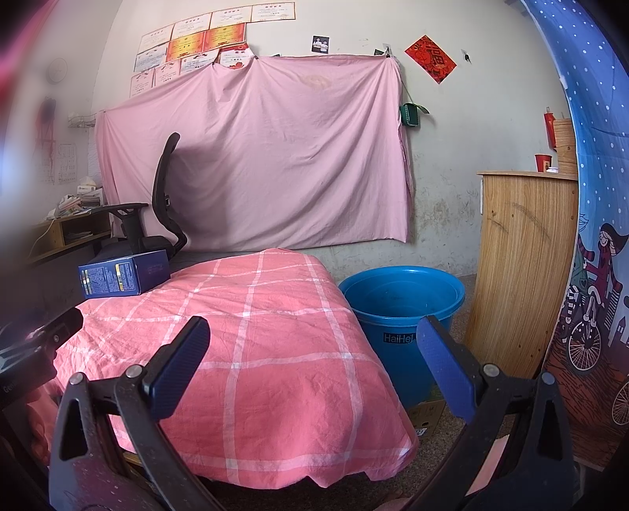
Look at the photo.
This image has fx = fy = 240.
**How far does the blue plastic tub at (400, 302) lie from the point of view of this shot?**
approximately 59.2 centimetres

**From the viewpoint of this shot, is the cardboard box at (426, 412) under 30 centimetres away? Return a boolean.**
false

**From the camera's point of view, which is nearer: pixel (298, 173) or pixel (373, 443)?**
pixel (373, 443)

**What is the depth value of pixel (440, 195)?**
approximately 138.2 centimetres

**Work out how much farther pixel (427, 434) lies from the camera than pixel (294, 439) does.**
approximately 32.9 centimetres

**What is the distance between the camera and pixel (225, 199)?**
approximately 125.0 centimetres

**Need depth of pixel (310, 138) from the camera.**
approximately 122.1 centimetres

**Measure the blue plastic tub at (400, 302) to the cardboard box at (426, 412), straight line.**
approximately 30.4 centimetres

